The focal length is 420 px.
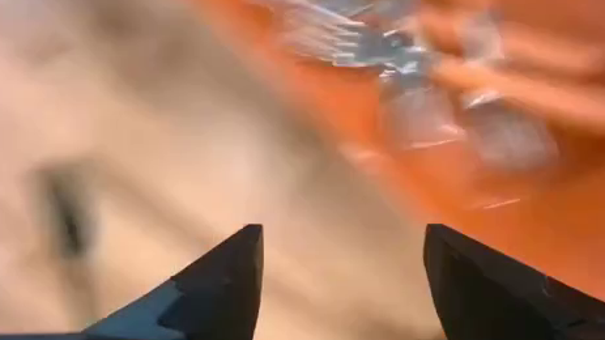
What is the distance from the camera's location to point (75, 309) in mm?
302

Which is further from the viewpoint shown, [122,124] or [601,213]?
[122,124]

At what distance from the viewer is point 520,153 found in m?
0.25

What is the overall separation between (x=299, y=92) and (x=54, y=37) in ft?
0.53

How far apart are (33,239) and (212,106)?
15.7 centimetres

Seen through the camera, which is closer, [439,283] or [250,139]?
[439,283]

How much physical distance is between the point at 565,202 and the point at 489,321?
7.51 inches

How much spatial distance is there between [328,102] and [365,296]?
130 mm

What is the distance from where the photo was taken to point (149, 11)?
0.27 m

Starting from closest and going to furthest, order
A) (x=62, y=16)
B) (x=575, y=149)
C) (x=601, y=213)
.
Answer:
(x=601, y=213)
(x=575, y=149)
(x=62, y=16)

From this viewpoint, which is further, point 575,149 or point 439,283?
point 575,149

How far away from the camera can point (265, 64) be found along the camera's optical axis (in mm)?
268

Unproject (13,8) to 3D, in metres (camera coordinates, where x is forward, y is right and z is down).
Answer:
(0.274, -0.182, -0.102)

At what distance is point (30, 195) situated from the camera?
0.957 feet

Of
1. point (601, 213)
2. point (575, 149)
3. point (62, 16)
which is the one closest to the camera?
point (601, 213)

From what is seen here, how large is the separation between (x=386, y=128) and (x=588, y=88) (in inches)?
4.68

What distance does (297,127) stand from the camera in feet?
0.89

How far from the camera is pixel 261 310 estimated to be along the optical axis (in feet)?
0.96

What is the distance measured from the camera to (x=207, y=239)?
0.29 m

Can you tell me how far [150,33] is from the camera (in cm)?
27.0

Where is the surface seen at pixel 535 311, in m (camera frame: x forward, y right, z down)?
(0.065, 0.036, 0.022)

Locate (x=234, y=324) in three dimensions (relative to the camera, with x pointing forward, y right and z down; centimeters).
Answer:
(7.8, -1.2, 2.8)

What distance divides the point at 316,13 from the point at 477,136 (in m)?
0.12
